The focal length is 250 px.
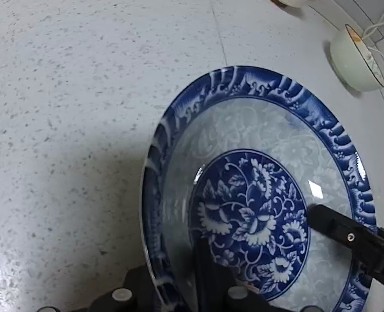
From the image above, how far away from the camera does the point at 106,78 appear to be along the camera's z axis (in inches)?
5.21

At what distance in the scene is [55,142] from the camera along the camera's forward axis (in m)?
0.107

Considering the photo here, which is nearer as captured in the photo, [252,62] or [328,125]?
[328,125]

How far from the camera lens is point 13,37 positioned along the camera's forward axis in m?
0.111

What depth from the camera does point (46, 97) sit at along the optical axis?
4.40 inches

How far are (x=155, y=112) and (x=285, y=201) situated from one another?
0.332ft

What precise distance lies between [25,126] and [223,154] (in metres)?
0.107

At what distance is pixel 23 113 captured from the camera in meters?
0.103

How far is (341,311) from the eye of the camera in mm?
119

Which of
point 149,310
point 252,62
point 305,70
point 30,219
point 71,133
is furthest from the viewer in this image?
point 305,70

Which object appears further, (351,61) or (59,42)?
(351,61)

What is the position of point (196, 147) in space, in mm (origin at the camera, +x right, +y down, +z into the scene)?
(2, -4, 125)

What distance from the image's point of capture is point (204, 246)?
0.337 feet

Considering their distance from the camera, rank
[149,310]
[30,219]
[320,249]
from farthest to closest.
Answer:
1. [320,249]
2. [30,219]
3. [149,310]

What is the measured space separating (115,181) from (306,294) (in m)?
0.139

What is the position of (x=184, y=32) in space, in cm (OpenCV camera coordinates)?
(-0.5, -9.7, 17.7)

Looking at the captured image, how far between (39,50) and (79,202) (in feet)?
0.310

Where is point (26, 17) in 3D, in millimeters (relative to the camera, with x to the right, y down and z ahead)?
(-108, -96, 119)

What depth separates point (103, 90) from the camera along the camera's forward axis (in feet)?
0.423

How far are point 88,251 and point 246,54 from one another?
0.196 metres

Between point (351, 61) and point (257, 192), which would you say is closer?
point (257, 192)

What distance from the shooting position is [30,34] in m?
0.117

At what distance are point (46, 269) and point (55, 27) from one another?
0.468ft
